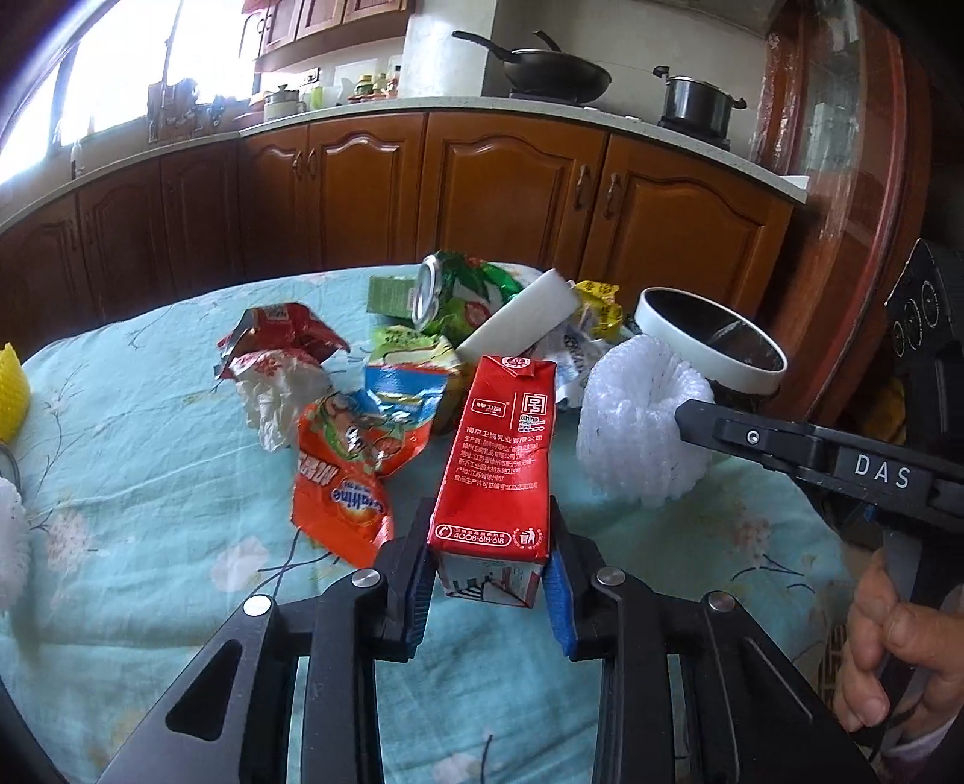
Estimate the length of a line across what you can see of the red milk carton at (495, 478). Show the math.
Real span: about 3.2 cm
Endpoints: (445, 471), (548, 486)
Span in pixels = sqrt((548 - 445)^2 + (486 - 471)^2) = 104 px
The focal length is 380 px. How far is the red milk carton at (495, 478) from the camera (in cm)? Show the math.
Depth = focal length * real span / span in pixels = 380 * 3.2 / 104 = 11.7 cm
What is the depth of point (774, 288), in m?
0.75
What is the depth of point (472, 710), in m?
0.12
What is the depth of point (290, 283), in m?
0.40
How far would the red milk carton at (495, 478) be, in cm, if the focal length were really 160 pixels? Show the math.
Depth = focal length * real span / span in pixels = 160 * 3.2 / 104 = 4.9 cm
